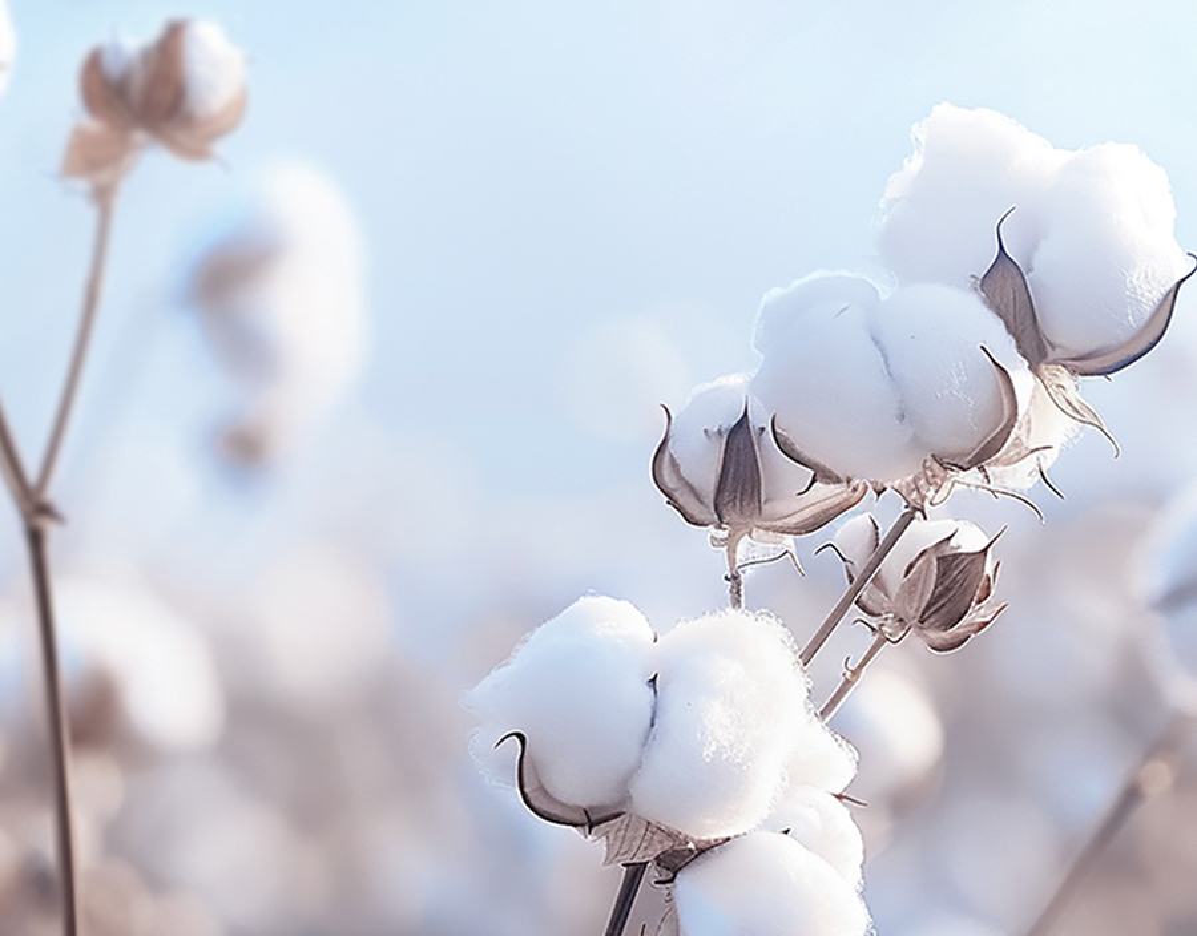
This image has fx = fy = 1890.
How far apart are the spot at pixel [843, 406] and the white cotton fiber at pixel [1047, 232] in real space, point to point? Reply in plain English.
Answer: About 72 mm.
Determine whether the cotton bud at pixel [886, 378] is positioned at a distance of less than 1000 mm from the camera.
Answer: yes
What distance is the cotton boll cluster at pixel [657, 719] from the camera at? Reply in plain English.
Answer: It's roughly 430 mm from the lens.
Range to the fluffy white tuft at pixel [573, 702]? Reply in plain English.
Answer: Depth: 426 mm.
